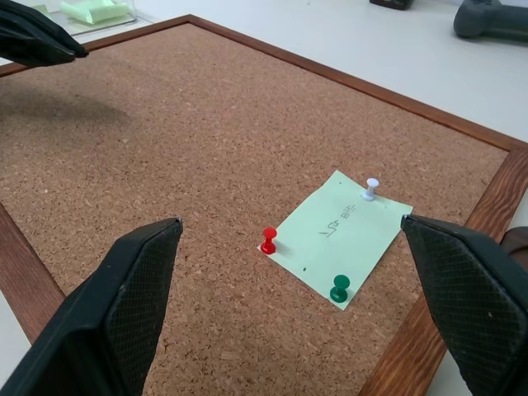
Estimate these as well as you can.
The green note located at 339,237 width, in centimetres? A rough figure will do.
roughly 5 centimetres
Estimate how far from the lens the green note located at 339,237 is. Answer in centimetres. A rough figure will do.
roughly 16 centimetres
